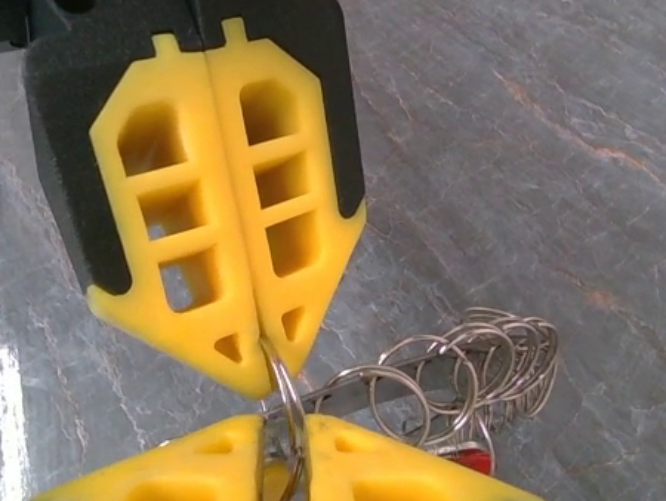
Query: Quick sanity check: the point at (483,187) more than 490 mm out from the camera?
Result: no
Query: Where along the depth axis is the point at (221,310), counting from the camera (millimetres)? No need to be exact.
Result: 99
Query: How far back from the lens is the point at (446,300) (millimetres)? No need to be exact.
Result: 334
Query: How much distance separates the camera from the point at (59,209) (millimetres)? No need to be exact.
Result: 86
